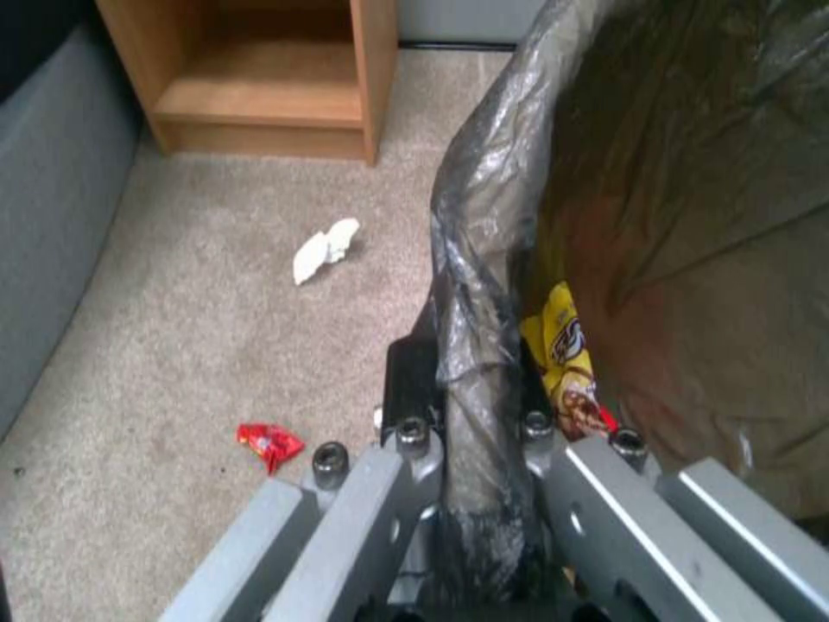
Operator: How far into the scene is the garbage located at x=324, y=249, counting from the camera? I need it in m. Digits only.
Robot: 0.648
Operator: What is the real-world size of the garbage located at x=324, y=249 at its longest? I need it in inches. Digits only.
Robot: 4.4
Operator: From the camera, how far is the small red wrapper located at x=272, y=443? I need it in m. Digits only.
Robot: 0.512
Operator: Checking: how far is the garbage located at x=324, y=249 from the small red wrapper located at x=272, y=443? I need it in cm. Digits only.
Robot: 23.8
